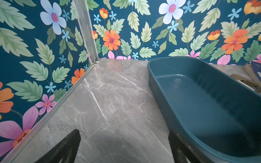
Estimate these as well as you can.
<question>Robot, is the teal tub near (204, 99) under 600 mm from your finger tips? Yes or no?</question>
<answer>Yes</answer>
